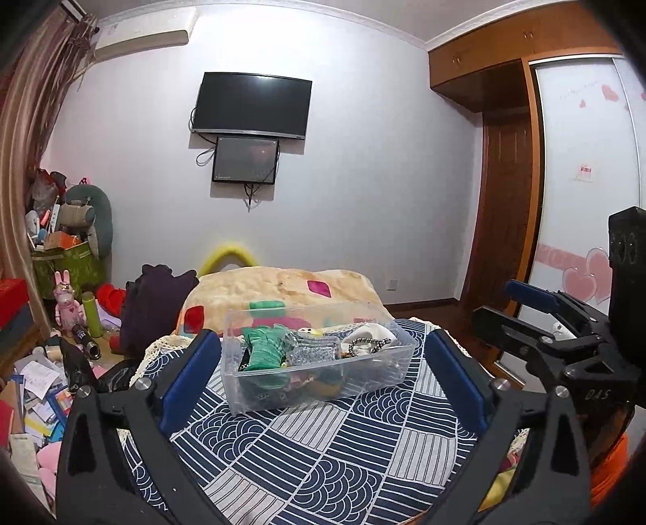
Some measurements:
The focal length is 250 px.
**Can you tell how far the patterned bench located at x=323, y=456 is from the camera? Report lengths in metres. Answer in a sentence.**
I'd say 0.21 metres.

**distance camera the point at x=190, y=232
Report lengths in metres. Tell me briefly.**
Around 1.44 metres.

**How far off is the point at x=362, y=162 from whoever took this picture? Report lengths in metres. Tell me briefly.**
1.67 metres from the camera.

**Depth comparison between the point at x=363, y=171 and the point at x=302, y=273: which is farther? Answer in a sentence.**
The point at x=363, y=171 is deeper.

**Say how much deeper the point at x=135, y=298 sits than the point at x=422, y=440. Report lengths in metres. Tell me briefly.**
by 0.42 metres

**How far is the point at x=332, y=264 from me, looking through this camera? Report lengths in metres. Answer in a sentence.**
I'd estimate 1.81 metres.

